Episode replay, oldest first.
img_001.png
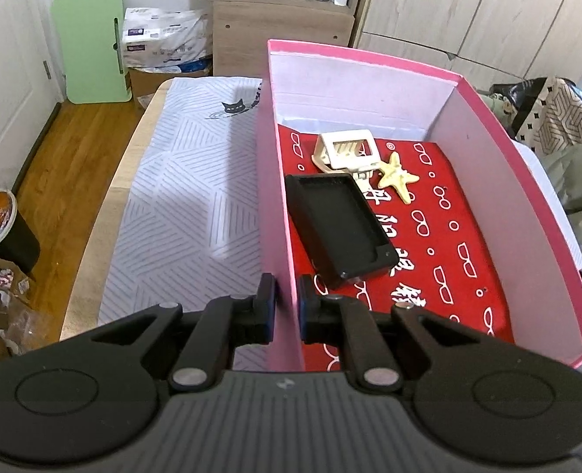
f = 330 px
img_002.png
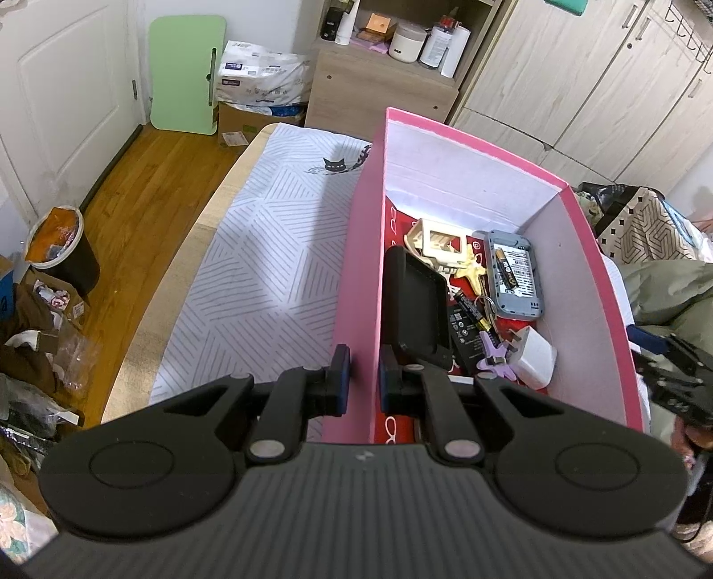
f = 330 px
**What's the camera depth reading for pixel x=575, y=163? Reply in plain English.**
It's roughly 1.077 m from the lens.

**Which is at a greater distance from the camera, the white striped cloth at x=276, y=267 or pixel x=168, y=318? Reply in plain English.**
The white striped cloth at x=276, y=267 is the farther one.

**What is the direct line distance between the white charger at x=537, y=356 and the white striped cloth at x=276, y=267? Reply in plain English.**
roughly 0.244 m

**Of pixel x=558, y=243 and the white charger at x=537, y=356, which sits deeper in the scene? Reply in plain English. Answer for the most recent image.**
That's pixel x=558, y=243.

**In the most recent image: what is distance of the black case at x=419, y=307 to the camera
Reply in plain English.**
Looks like 0.244 m.

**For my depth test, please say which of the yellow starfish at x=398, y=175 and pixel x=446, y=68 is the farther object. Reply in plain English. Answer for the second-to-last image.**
I'd go with pixel x=446, y=68.

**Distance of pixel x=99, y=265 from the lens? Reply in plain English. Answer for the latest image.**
0.909 m, roughly.

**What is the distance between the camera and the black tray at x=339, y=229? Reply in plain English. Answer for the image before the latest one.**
Its depth is about 0.232 m.

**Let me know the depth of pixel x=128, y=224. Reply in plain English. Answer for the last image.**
Roughly 1.021 m from the viewpoint.

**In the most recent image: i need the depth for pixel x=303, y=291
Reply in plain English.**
It's roughly 0.277 m from the lens.

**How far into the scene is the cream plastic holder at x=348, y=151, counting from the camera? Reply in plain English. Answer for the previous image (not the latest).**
Estimated at 0.274 m.

